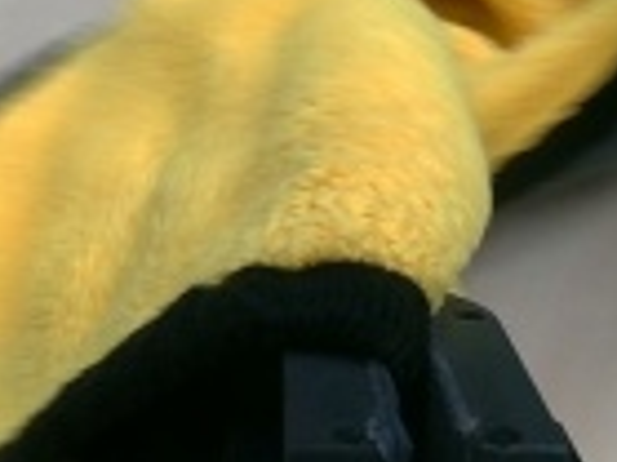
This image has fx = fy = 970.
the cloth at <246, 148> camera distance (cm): 14
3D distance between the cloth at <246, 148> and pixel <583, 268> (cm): 13
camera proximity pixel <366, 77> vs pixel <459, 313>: pixel <459, 313>
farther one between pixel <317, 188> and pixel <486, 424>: pixel <317, 188>
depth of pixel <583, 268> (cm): 24
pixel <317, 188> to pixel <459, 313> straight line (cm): 2
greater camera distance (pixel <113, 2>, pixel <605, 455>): pixel <113, 2>
